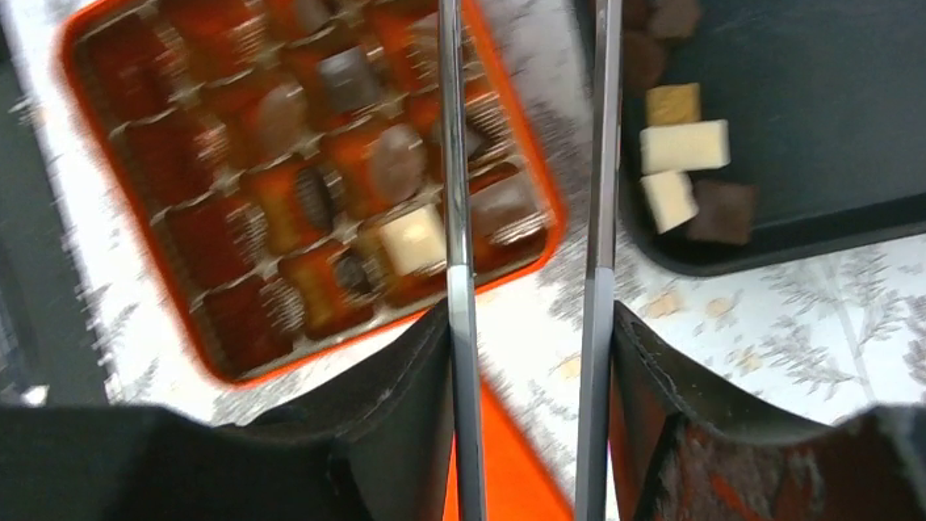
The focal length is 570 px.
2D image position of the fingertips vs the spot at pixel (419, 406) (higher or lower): higher
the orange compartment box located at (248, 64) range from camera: 278 millimetres
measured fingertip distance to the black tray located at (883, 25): 231 millimetres
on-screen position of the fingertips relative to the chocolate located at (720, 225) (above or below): below
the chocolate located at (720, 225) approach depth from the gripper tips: 93 millimetres
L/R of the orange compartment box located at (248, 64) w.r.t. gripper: left
